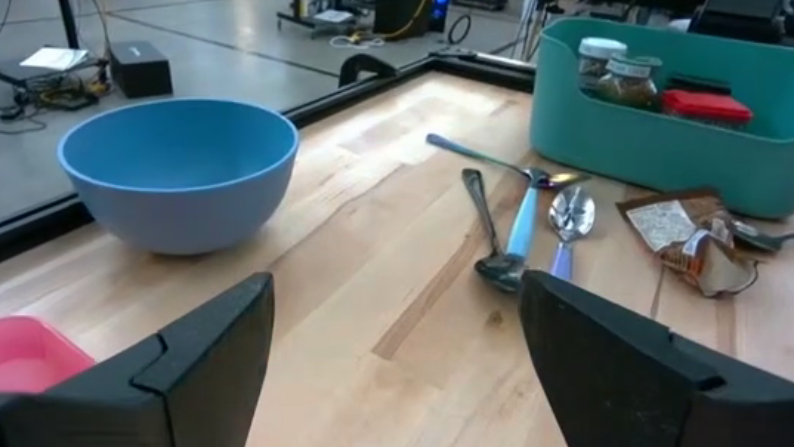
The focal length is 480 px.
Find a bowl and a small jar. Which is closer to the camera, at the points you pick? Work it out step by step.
Bowl: pixel (176, 163), depth ≈ 37.9 cm
Small jar: pixel (626, 89), depth ≈ 44.1 cm
Depths: 37.9 < 44.1
Closer: bowl
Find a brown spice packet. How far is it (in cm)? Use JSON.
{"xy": [682, 219], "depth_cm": 37.5}
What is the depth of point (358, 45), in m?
4.422
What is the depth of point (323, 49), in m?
4.201
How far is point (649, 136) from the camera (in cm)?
42.1
